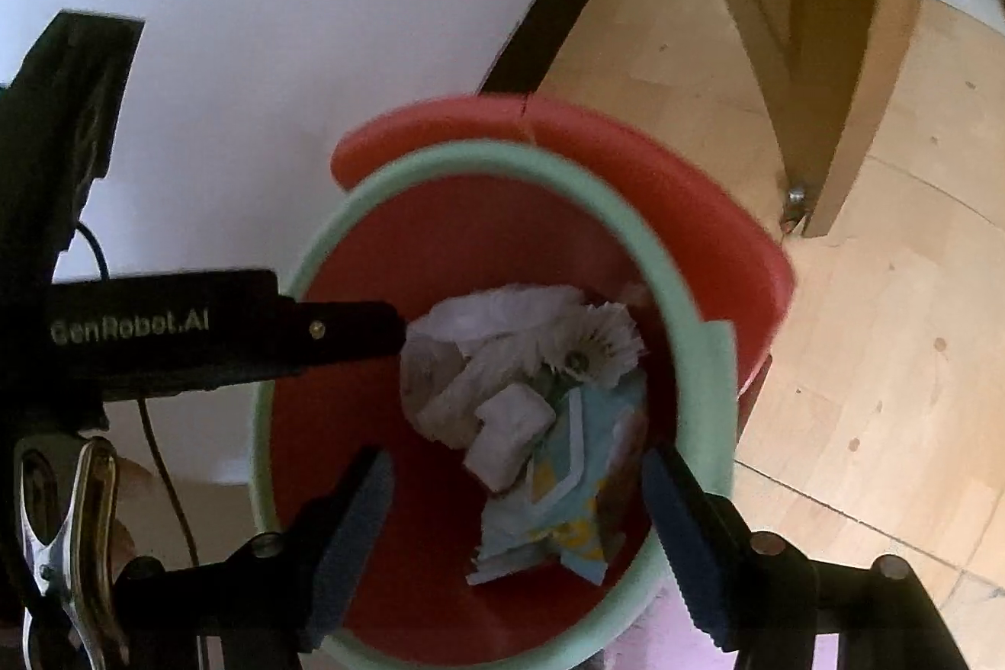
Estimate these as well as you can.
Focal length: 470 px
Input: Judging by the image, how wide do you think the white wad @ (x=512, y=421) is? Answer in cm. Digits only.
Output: 4.7
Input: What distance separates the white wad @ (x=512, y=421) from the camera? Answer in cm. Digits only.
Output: 33.3
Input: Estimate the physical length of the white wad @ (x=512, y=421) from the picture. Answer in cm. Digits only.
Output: 7.8
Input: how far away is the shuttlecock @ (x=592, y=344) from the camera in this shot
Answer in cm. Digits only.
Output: 32.2
